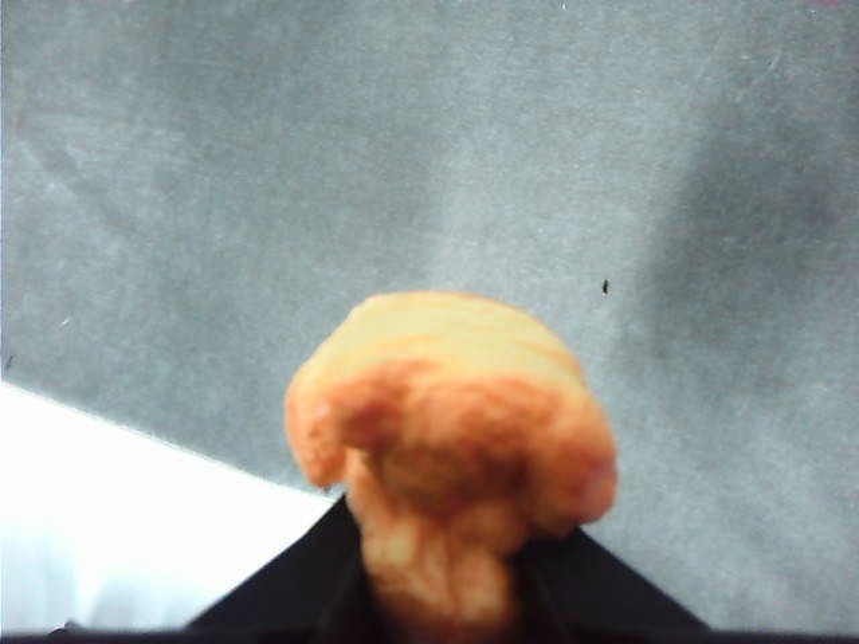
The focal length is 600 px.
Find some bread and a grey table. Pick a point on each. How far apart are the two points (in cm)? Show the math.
Bread: at (450, 430), depth ~ 7.8 cm
Grey table: at (403, 161), depth ~ 28.0 cm
Gap in the image plane ~ 9.0 cm
Depth gap = 28.0 - 7.8 = 20.2 cm
Straight-line distance = sqrt(gap in the image plane**2 + depth gap**2) = sqrt(9.0**2 + 20.2**2) = 22.1 cm
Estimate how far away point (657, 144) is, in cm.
24.5
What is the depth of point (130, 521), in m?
0.34
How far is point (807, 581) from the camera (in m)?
0.23
